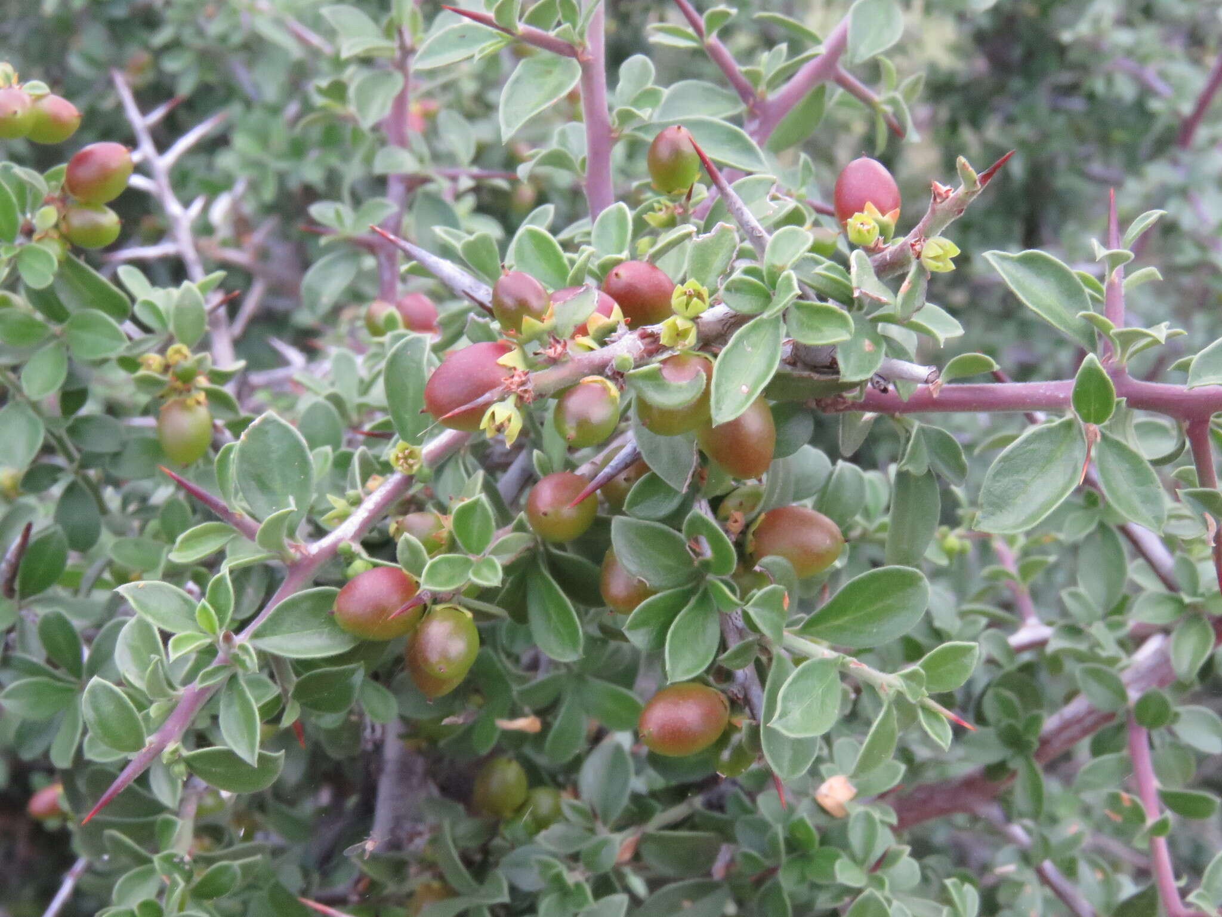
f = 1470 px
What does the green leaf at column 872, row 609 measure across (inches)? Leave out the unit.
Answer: 0.4
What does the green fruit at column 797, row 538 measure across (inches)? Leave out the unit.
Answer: 0.4
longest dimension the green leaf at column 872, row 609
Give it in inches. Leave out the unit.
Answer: 0.8
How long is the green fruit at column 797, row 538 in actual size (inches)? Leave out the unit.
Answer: 0.6
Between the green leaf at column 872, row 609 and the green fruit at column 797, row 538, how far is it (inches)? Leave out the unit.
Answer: 0.6
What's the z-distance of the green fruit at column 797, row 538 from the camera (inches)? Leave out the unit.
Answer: 9.1
